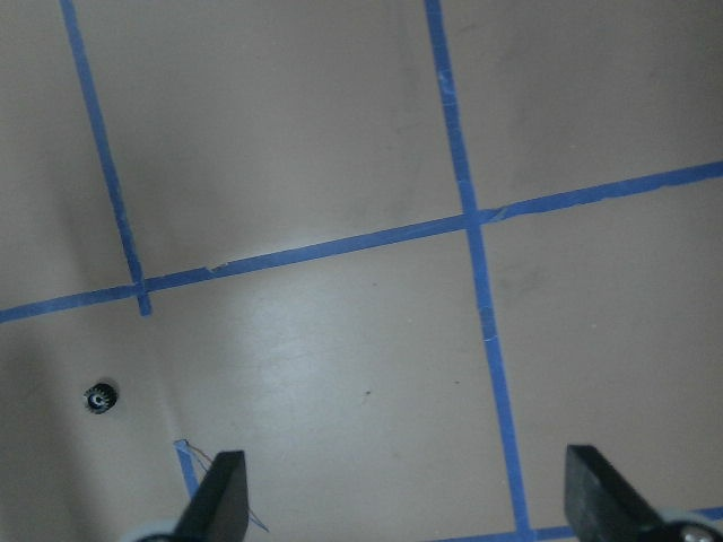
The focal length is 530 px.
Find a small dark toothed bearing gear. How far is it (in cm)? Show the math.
Position in the image: (102, 395)
Edges: (86, 407), (114, 388)
Size in pixels = √((114 − 86)² + (407 − 388)²) = 34 px
Actual size ≈ 2.5 cm
Depth = focal length × actual size / size in pixels = 530 × 2.5 / 34 = 39.0 cm
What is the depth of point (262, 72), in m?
0.355
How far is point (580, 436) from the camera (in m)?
0.374
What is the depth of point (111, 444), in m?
0.418
